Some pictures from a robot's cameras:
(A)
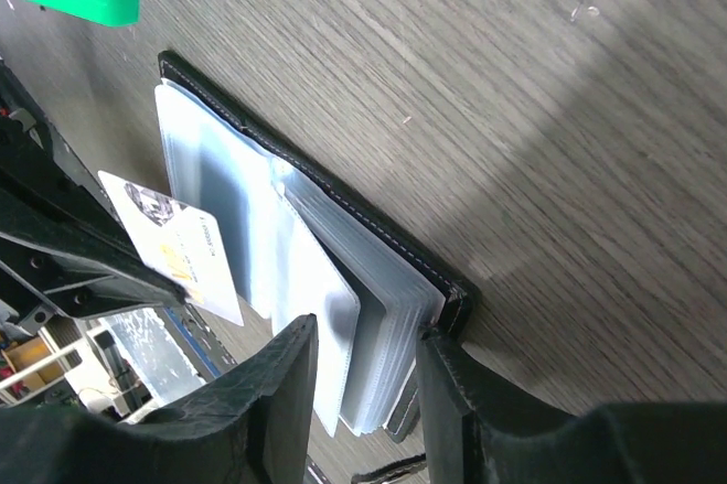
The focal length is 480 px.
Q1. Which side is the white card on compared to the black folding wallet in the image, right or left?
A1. left

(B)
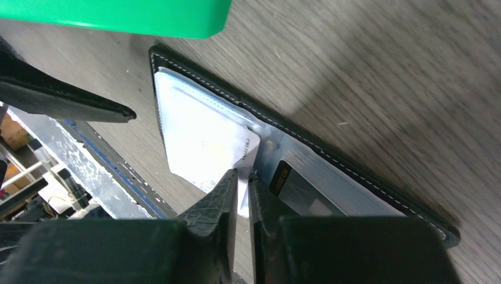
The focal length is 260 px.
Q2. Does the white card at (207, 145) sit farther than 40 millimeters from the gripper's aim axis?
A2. No

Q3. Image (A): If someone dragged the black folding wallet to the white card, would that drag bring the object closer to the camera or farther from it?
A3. farther

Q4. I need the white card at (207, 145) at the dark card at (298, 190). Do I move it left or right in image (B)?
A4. right

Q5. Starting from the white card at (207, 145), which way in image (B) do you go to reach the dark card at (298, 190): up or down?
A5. down

